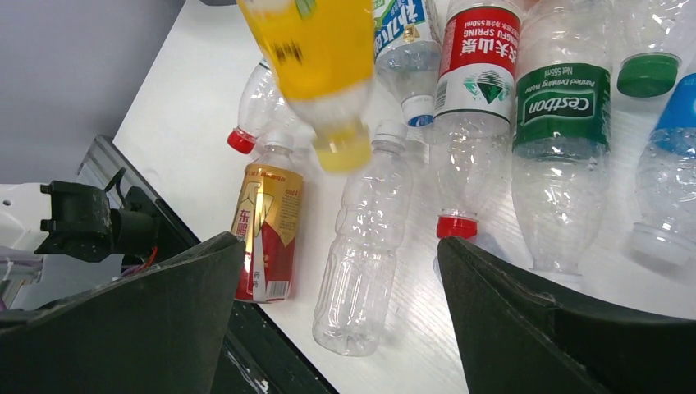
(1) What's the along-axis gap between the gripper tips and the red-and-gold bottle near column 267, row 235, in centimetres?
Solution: About 11.8 cm.
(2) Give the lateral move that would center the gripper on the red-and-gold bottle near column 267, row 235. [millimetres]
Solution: Left by 77 mm.
